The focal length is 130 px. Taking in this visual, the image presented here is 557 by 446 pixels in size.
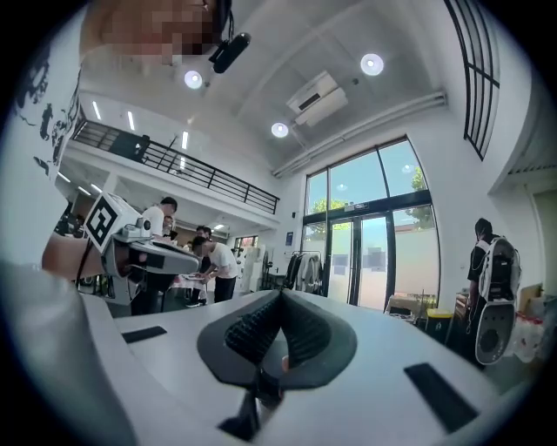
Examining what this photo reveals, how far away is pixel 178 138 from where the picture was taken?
4.185m

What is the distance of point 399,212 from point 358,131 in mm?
2712

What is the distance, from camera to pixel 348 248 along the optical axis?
3.307m

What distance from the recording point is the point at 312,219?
14.784 ft

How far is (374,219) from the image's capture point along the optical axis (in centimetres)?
293.9

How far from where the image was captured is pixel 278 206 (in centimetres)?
585.0

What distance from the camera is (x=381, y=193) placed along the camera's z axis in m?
2.962

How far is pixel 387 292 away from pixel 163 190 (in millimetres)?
6577

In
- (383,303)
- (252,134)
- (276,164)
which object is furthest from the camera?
(276,164)

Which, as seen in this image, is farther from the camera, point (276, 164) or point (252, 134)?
point (276, 164)

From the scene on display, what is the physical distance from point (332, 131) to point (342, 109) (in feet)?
2.903

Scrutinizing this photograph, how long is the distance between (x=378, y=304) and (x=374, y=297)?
0.183 metres

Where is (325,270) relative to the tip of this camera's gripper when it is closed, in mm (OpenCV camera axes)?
(1278, 1229, 3473)

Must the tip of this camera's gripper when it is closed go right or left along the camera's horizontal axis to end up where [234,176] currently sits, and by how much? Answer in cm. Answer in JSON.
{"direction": "left", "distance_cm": 177.7}

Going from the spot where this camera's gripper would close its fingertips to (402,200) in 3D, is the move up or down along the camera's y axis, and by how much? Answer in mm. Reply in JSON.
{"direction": "up", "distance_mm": 653}

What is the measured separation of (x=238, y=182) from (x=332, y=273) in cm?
463.2

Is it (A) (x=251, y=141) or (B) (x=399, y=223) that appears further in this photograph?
(A) (x=251, y=141)

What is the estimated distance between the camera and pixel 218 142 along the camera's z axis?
4.561m

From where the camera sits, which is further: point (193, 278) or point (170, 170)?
point (170, 170)

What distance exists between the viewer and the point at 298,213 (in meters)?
4.815

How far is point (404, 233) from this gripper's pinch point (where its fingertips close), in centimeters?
353.7

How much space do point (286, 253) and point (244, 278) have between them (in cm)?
214.3

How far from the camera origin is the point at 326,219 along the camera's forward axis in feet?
13.206

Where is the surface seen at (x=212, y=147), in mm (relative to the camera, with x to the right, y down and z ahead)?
(-2775, -3154, 4495)

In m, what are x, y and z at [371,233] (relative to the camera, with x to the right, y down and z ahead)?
(2.244, 0.178, 2.937)

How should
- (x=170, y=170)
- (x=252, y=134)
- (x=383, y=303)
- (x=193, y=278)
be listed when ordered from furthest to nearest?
(x=252, y=134), (x=170, y=170), (x=383, y=303), (x=193, y=278)

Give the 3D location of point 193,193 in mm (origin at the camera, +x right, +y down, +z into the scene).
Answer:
(-2878, -1050, 3776)
